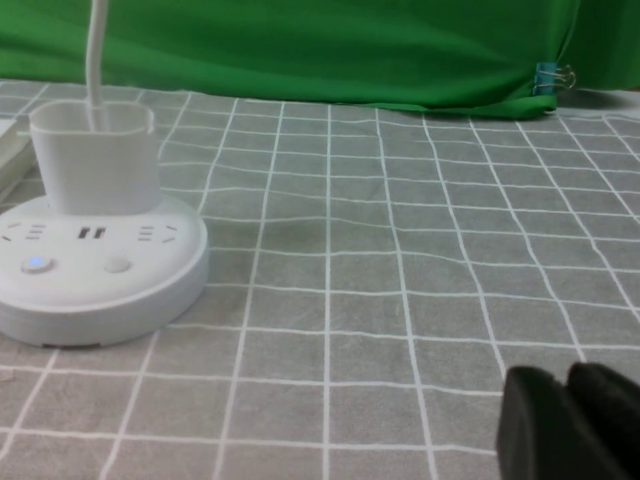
Depth to the point at (318, 127), please. Use millimetres. Answer: 614
Depth to the point at (332, 128), please. Use millimetres. Answer: 613
Depth to the point at (376, 352), please. Use millimetres. Answer: 351
Depth to the point at (488, 188), please. Use millimetres. Answer: 529
